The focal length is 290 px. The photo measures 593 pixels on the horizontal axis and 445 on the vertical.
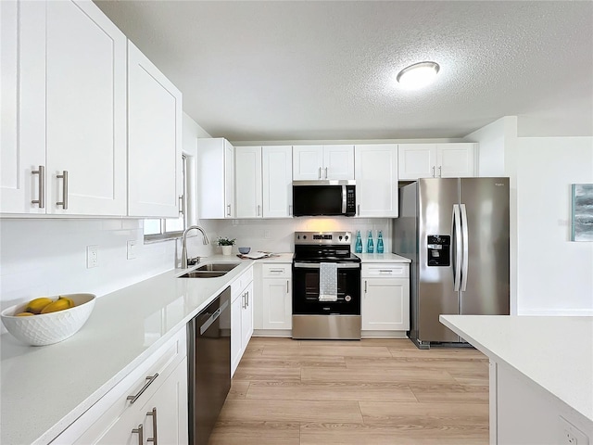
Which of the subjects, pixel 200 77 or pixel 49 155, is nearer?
pixel 49 155

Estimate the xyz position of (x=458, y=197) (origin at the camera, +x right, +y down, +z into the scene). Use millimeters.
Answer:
(1646, -259, 2949)

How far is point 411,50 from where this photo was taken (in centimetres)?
177

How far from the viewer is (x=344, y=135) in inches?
141

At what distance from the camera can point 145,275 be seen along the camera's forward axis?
203cm

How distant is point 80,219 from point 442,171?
11.4ft

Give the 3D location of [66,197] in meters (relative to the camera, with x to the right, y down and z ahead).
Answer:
(-0.76, -0.08, 0.96)

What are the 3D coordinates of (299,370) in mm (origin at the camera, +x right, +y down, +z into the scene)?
(29, 1306, 2559)

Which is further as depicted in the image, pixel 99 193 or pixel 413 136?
pixel 413 136

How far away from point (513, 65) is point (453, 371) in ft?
8.04

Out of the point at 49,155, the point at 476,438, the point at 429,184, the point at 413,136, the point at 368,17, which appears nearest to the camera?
the point at 49,155

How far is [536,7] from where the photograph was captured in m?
1.43

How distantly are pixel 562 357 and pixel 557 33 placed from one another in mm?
1799

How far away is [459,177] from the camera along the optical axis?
308 cm

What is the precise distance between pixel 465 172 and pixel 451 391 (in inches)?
93.0

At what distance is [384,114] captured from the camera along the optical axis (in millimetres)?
2857

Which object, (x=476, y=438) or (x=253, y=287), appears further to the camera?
(x=253, y=287)

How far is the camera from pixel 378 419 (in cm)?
194

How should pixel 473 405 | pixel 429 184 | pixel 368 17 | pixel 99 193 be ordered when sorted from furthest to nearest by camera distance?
pixel 429 184 → pixel 473 405 → pixel 368 17 → pixel 99 193

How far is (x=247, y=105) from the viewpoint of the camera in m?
2.60

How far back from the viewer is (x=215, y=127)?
3.25 meters

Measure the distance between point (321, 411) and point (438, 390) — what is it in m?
0.97

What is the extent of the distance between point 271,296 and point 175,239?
48.9 inches
